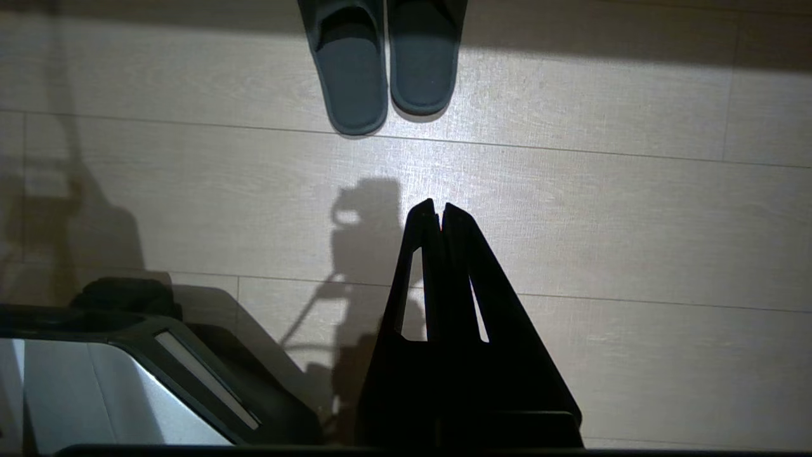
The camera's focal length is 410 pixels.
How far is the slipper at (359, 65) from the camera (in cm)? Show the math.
Real span ≈ 8.6 cm
Opposite edges: (316, 68), (384, 64)
Span in pixels = √((384 − 316)² + (68 − 64)²) = 68 px
Distance from the camera = focal length × real span / span in pixels = 410 × 8.6 / 68 = 51.9 cm
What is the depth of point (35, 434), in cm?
30.7
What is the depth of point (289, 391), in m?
0.553
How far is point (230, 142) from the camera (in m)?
0.532
